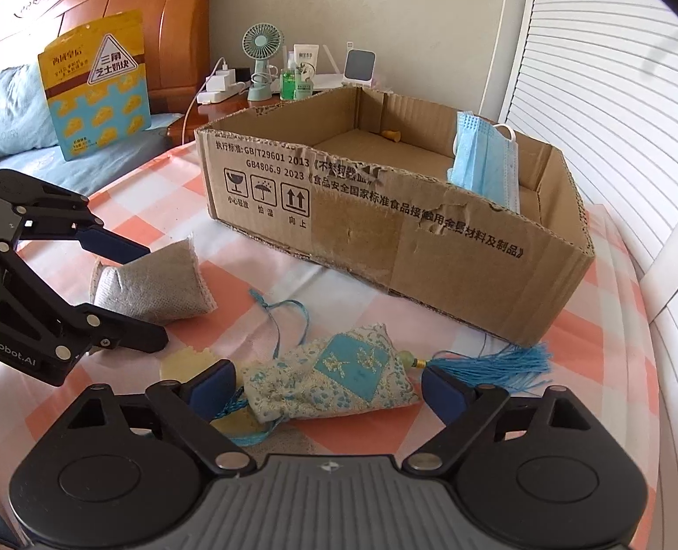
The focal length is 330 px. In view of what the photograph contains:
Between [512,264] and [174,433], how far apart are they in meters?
0.155

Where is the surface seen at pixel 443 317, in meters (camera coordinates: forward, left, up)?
(0.193, -0.065, -0.026)

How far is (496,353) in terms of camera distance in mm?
174

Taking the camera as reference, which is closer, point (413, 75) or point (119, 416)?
point (119, 416)

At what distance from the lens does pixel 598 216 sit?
33.0 centimetres

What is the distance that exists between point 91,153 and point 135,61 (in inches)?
9.22

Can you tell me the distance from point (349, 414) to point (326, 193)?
115 millimetres

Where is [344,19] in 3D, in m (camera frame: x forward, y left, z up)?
(0.718, -0.019, 0.732)

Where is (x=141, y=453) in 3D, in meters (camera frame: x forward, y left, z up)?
(0.049, 0.039, -0.035)

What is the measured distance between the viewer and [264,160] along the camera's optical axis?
7.23 inches

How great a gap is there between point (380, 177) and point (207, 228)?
152 mm

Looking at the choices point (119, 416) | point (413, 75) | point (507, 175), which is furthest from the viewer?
point (413, 75)

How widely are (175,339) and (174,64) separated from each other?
0.845m

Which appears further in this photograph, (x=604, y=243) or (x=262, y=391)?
(x=604, y=243)

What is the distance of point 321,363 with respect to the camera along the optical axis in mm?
137

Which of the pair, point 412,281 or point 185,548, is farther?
point 412,281

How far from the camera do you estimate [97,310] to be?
0.121 m

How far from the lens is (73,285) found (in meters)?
0.187

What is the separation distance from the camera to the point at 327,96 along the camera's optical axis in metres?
0.317

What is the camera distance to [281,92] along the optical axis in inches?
28.26

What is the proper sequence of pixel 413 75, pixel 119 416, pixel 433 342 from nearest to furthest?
pixel 119 416 < pixel 433 342 < pixel 413 75

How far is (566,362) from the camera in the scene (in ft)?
0.555

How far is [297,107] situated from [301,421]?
0.271 metres
